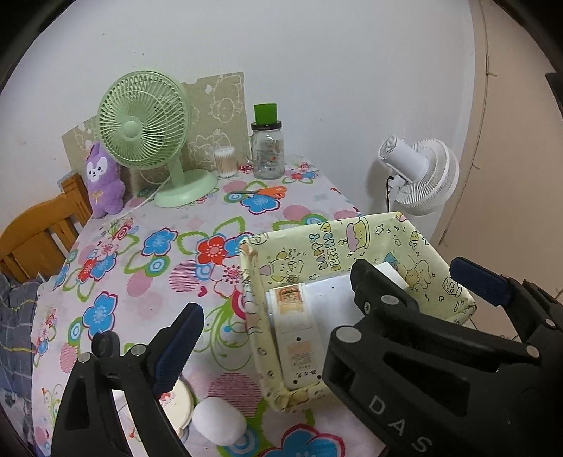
the point at (304, 430) depth value (mm):
153
the point at (289, 194) range from camera (mm):
463
nearer item, the point at (355, 71) vs the point at (418, 229):
point at (355, 71)
